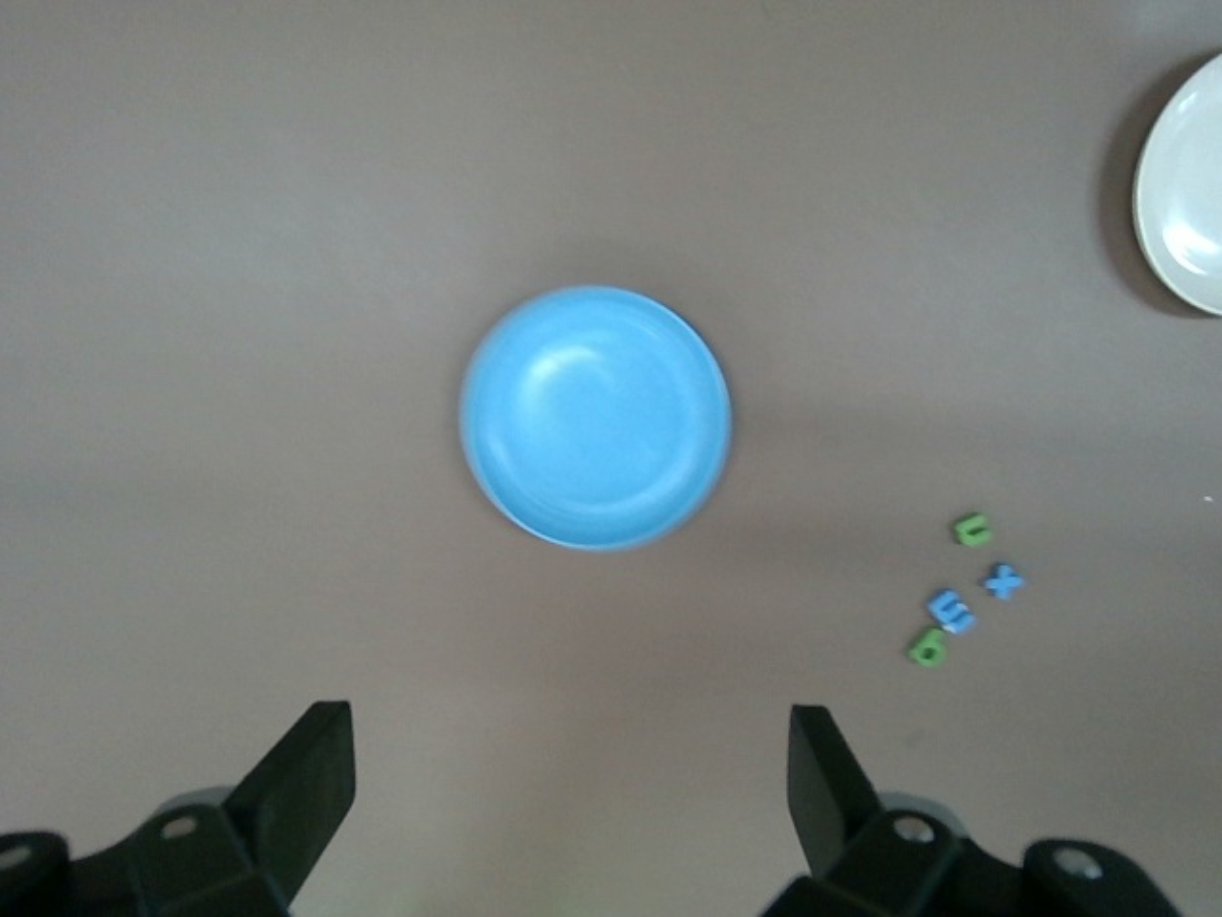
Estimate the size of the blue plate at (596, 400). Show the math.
Physical size: about 20.3 cm
Edge pixels: (461, 418), (730, 418)
Size in the image = 730 - 461 = 269 px
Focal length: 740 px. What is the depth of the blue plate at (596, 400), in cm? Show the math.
Distance = focal length * physical size / size in the image = 740 * 20.3 / 269 = 55.8 cm
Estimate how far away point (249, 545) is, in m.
0.595
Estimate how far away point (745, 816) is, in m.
0.655
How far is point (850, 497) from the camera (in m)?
0.606
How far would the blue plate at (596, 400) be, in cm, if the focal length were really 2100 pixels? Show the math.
Distance = focal length * physical size / size in the image = 2100 * 20.3 / 269 = 158.5 cm
